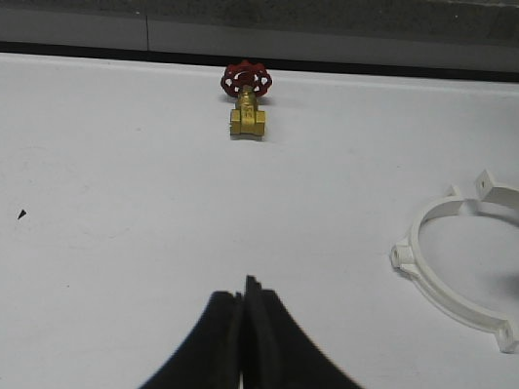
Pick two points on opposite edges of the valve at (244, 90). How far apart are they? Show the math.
Real size ≈ 7.4 cm
Edges: (242, 132), (247, 61)
Size in the image = √((247 − 242)² + (132 − 61)²) = 71 px
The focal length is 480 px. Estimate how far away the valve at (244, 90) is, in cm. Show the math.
Depth = focal length × real size / size in the image = 480 × 7.4 / 71 = 50.0 cm
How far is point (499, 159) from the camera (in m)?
0.485
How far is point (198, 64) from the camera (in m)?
0.558
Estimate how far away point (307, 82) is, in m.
0.549
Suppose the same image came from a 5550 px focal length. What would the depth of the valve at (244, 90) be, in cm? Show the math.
Depth = focal length × real size / size in the image = 5550 × 7.4 / 71 = 578.5 cm
